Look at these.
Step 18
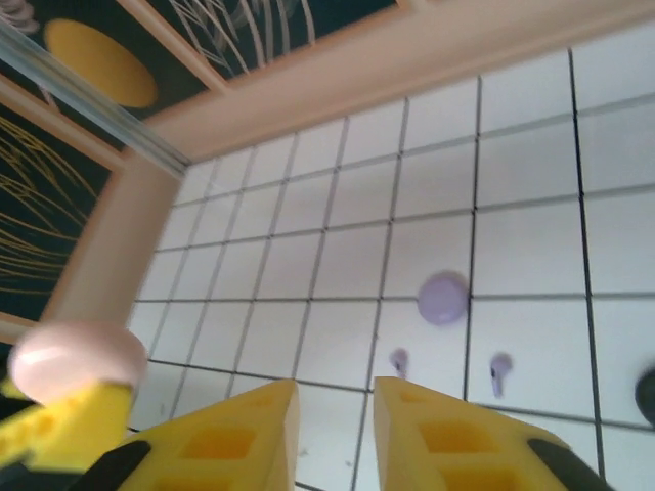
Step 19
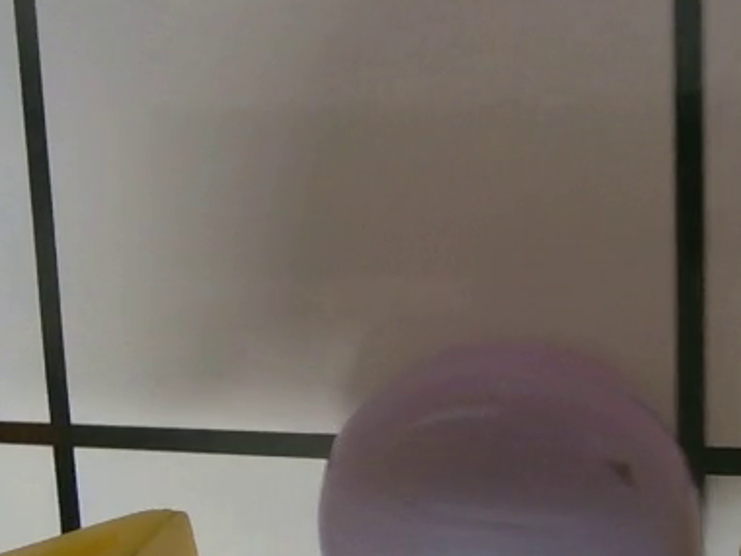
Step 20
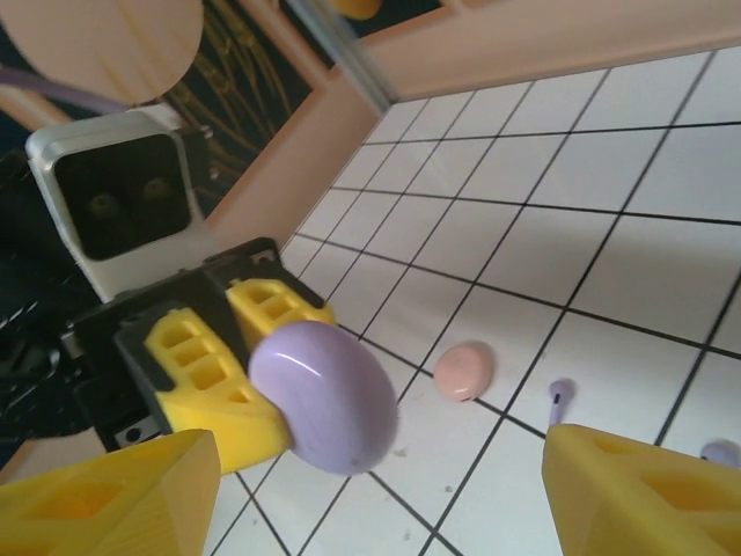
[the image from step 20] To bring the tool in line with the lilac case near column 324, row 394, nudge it left.
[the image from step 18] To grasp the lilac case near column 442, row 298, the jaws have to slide right.
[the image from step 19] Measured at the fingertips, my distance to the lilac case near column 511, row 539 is 0.6 cm.
